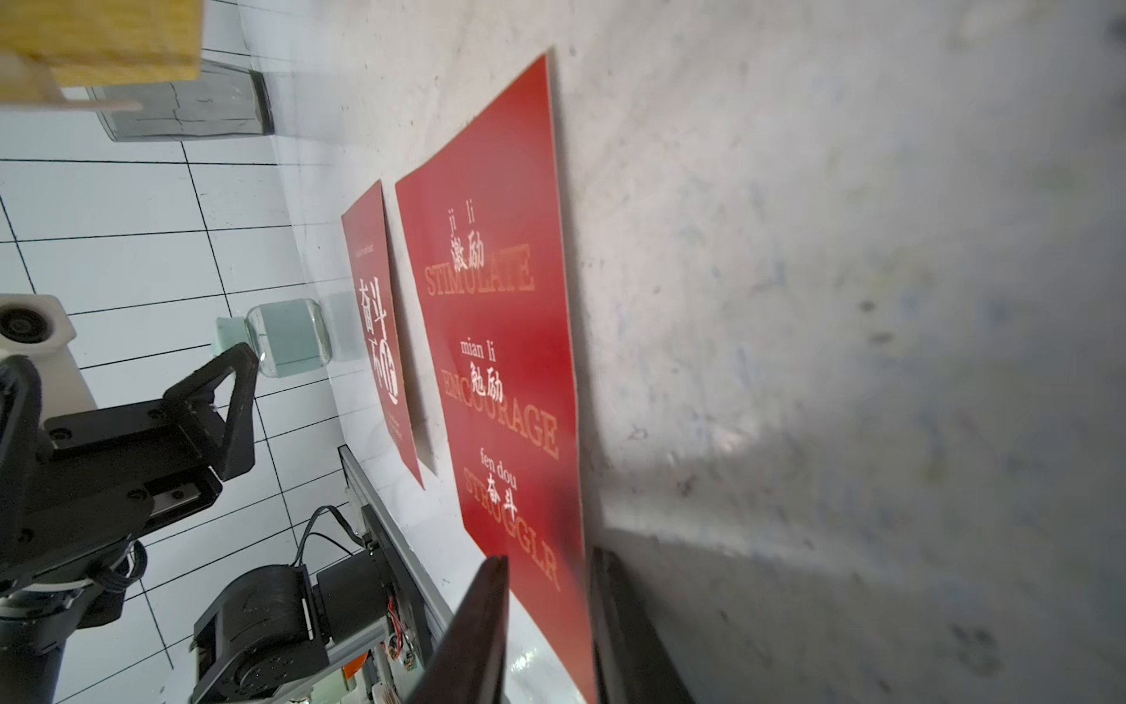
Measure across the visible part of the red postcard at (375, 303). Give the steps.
Actual span ≈ 13.5 cm
Edge pixels: (360, 196), (395, 442)
Span in pixels = sqrt((395 - 360)^2 + (442 - 196)^2) = 248 px
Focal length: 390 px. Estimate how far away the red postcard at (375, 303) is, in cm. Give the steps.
Distance from the camera = focal length * actual span / span in pixels = 390 * 13.5 / 248 = 21.2 cm
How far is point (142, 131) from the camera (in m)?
0.39
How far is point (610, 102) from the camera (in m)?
0.07
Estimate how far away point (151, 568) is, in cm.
53.5
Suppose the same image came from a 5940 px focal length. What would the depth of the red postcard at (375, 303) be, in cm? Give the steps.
Distance from the camera = focal length * actual span / span in pixels = 5940 * 13.5 / 248 = 323.3 cm
